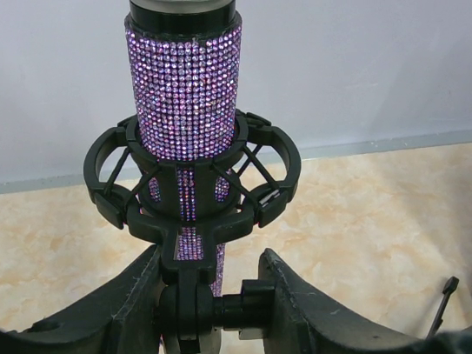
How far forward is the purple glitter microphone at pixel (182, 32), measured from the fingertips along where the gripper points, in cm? about 3 cm
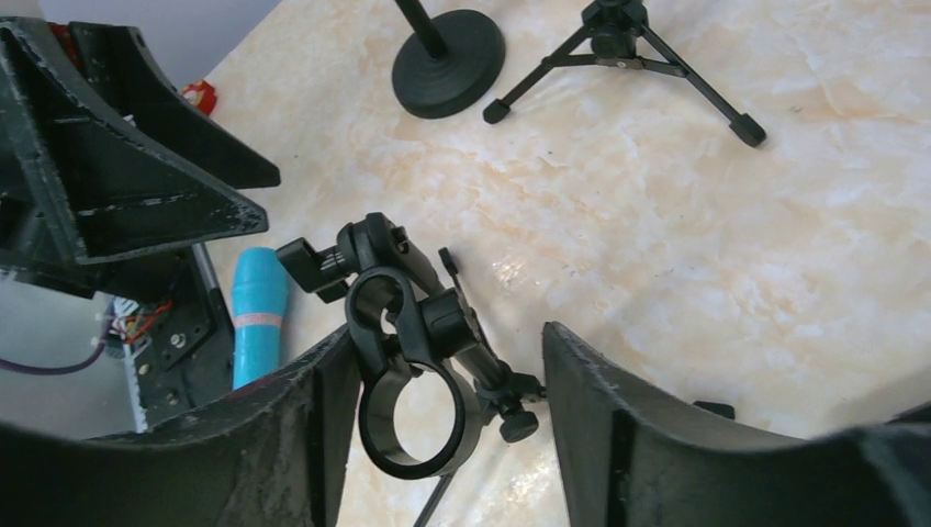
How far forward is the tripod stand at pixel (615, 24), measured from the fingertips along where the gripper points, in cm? about 23 cm
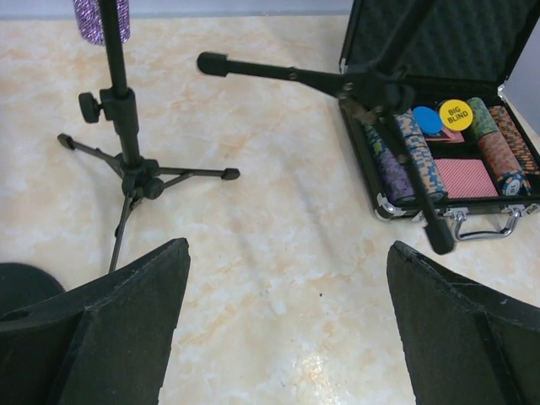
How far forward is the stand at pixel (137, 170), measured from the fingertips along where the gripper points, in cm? about 15 cm
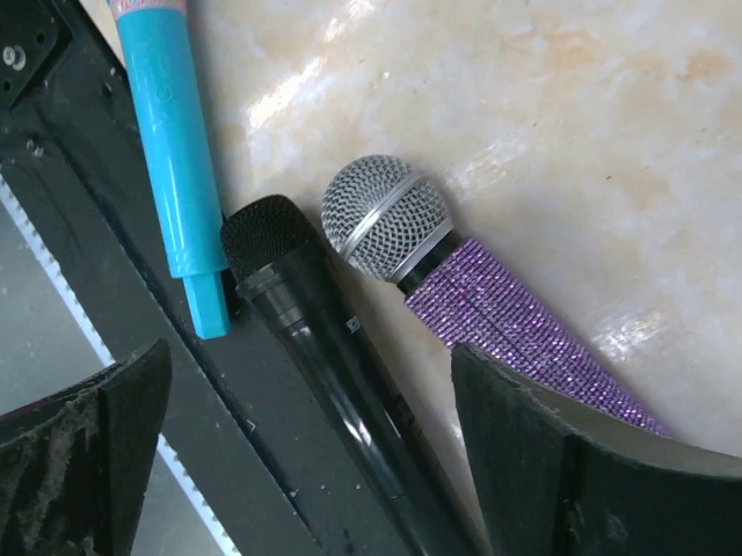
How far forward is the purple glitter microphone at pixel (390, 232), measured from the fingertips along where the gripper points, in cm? about 6 cm
